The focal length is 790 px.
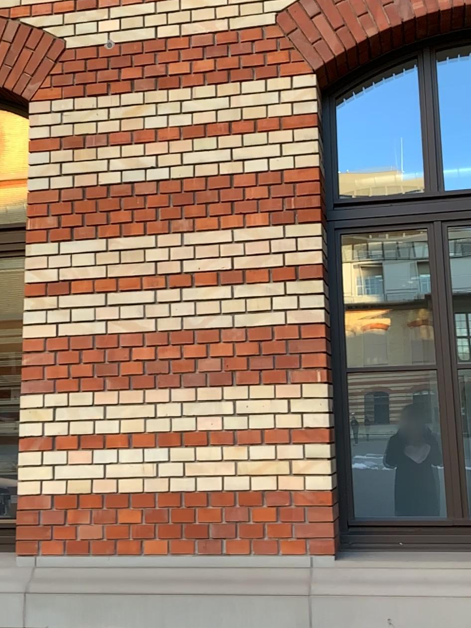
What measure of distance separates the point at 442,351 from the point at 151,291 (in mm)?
1473

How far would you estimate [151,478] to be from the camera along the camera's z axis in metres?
3.87

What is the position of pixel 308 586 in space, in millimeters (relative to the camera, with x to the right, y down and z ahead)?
(324, 1205, 3567)

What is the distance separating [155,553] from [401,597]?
115cm

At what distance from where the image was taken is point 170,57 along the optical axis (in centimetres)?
414

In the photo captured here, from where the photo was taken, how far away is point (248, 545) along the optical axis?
372 centimetres

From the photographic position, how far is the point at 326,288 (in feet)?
12.5

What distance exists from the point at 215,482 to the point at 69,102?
2.13 metres

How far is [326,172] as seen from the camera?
4.01 m

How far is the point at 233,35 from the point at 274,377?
180 cm

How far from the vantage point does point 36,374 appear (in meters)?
4.07

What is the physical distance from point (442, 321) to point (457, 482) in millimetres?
772

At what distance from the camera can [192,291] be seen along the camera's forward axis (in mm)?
3939

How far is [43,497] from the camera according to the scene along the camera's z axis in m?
3.99

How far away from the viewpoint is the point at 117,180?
4107 millimetres

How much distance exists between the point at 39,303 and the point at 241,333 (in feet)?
3.53

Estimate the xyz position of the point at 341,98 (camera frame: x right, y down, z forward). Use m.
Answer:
(0.56, -1.15, 4.14)

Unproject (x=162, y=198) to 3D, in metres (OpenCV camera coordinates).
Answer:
(-0.37, -0.59, 4.04)
